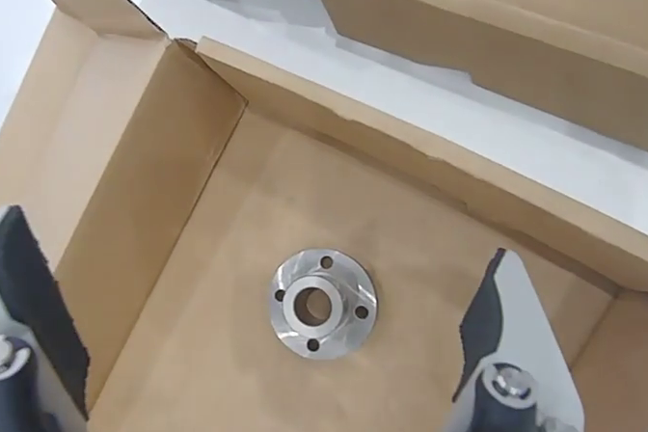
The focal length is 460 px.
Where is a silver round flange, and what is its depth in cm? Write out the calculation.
Location: (322, 298)
Edge pixels: (323, 249), (323, 359)
Apparent span = 359 − 249 = 110 px
True span ≈ 5.5 cm
Depth = focal length × true span ÷ apparent span = 460 × 5.5 ÷ 110 = 23.0 cm
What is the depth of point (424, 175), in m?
0.206
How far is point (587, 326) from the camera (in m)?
0.193
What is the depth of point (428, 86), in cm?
22.8
